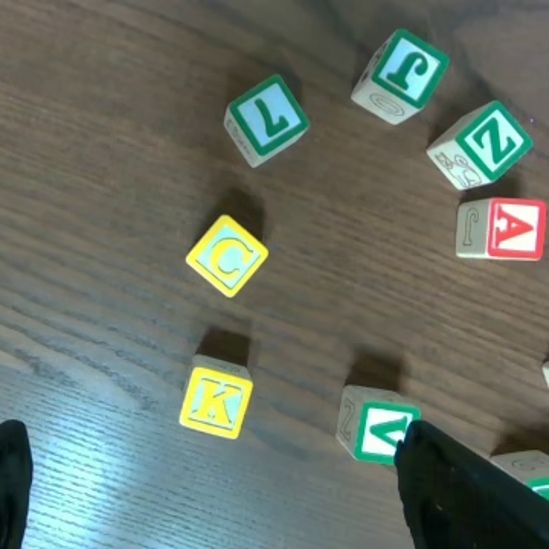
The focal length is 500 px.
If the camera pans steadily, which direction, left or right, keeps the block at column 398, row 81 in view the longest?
right
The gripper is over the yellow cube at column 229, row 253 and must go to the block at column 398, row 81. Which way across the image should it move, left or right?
right
